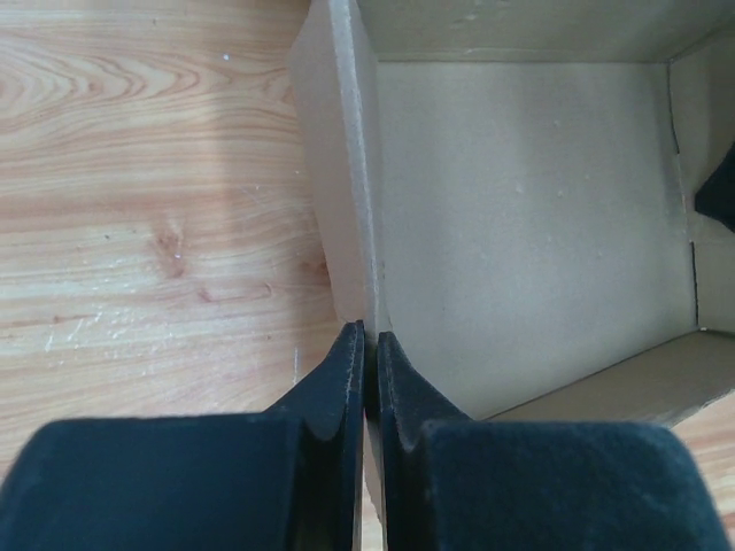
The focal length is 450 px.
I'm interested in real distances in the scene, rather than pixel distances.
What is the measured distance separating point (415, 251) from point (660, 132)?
0.185m

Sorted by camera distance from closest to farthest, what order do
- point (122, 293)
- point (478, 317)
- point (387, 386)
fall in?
1. point (387, 386)
2. point (478, 317)
3. point (122, 293)

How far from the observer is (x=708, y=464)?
323 mm

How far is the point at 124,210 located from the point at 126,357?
0.082m

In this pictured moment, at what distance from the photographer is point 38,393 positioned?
23.7 cm

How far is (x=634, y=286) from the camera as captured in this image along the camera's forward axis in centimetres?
26.7

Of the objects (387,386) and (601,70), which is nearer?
(387,386)

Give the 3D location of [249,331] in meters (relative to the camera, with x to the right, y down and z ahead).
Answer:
(-0.072, 0.030, 0.260)

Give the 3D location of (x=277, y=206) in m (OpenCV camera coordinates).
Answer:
(-0.057, -0.043, 0.265)

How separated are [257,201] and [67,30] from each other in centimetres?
13.7

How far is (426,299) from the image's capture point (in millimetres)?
216

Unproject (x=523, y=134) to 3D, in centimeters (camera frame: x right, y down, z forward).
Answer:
(7.7, -7.5, 23.0)

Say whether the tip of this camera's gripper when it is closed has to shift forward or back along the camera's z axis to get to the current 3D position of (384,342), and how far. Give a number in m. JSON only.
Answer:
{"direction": "back", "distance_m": 0.025}

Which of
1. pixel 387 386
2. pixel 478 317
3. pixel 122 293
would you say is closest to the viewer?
pixel 387 386

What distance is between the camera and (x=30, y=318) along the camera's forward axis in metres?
0.237

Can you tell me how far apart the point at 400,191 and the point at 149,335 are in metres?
0.161

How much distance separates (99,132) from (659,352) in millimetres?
351

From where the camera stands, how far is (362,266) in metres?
0.132

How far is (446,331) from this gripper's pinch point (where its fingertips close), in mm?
80

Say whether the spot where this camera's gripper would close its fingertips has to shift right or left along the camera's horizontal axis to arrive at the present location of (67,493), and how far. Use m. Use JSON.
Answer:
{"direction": "left", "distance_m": 0.020}

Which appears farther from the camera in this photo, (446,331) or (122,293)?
(122,293)

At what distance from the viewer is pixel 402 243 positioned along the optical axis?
21.0 cm

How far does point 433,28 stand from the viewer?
0.612 feet

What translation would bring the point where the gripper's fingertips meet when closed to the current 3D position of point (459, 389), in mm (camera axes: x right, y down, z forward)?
(44, 37, 77)

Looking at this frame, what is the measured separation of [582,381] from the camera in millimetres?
253

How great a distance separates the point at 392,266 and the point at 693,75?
22.1 cm

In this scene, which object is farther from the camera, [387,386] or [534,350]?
[534,350]
